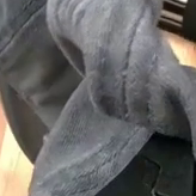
camera to the cap at (x=145, y=139) distance pls
Use millimetres. A rough figure will do. Say it as you would aloud.
Answer: eighty-eight millimetres
camera to pixel (x=179, y=157) distance pls
Use millimetres. A rough figure will do. Say it as you would aloud.
Answer: seventy-four millimetres
camera to pixel (x=178, y=156) distance pls
Use millimetres. A rough figure will do. Say it as you would aloud.
Answer: seventy-five millimetres
camera to pixel (x=181, y=164) distance pls
Use millimetres. A rough figure will do. Say it as you would aloud.
Answer: seventy-one millimetres
